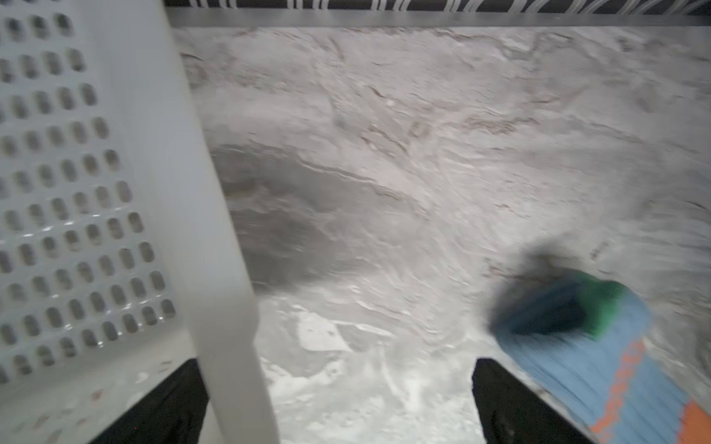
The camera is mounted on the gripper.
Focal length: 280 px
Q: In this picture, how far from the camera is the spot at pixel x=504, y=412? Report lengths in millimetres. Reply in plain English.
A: Around 82 mm.
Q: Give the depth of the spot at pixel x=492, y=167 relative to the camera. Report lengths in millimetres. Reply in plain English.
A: About 227 mm.
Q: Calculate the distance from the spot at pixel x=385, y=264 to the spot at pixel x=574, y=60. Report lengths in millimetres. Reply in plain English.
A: About 275 mm, straight-line.
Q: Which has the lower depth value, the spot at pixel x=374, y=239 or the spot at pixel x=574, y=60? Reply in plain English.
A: The spot at pixel x=374, y=239, I think.
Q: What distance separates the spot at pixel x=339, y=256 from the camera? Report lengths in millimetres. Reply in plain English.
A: 183 mm.
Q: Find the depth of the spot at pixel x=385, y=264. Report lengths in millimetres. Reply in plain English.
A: Looks like 189 mm.
